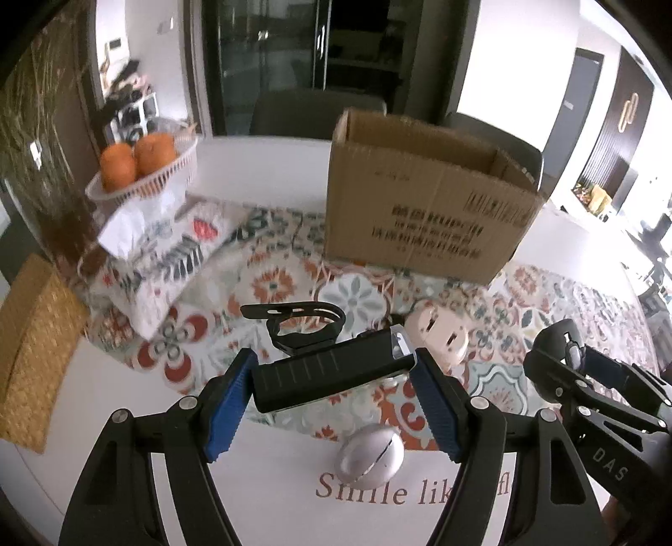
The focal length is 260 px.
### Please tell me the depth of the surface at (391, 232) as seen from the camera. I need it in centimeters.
27

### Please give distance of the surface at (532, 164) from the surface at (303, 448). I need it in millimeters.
947

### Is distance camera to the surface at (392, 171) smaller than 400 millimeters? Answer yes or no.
Yes

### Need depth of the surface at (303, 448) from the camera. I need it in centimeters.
19

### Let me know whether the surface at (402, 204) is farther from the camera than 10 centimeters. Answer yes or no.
Yes

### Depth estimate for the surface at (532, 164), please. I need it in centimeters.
58

